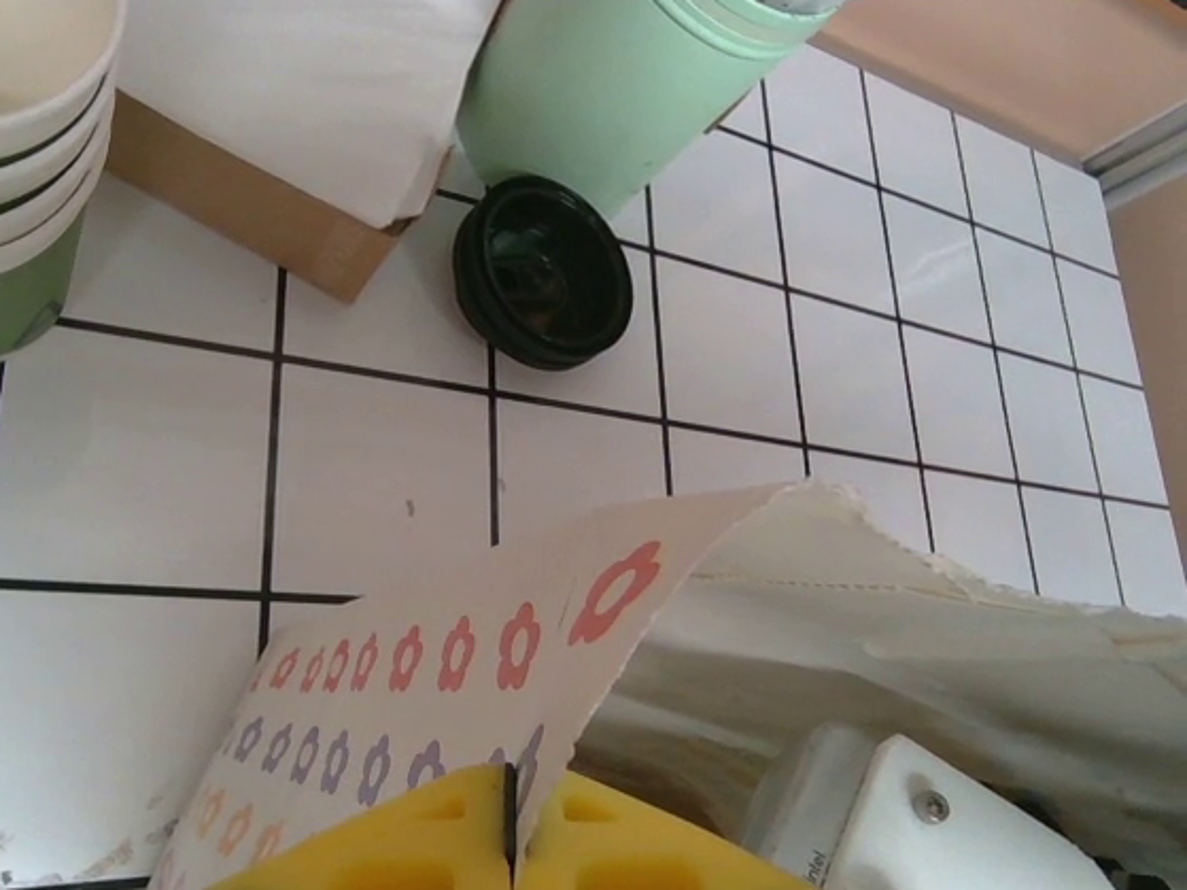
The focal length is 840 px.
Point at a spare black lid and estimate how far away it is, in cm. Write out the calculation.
Location: (544, 270)
Edges: (474, 209), (611, 345)
Size in the image = sqrt((611 - 474)^2 + (345 - 209)^2) = 193 px
Actual size: about 8.8 cm
Depth = focal length * actual size / size in the image = 840 * 8.8 / 193 = 38.3 cm
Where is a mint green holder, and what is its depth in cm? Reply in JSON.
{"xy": [604, 86], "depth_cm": 34.7}
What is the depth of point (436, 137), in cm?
35.6
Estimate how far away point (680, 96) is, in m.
0.343
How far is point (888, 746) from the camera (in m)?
0.150
